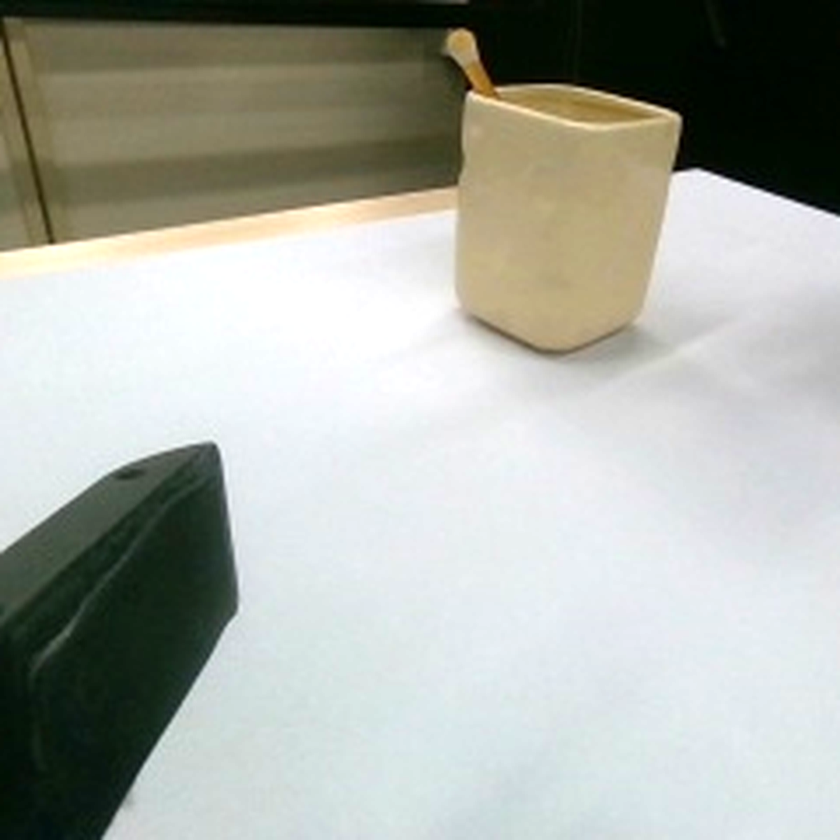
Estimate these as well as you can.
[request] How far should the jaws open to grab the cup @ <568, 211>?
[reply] 0.096 m
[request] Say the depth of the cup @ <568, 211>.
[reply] 0.331 m
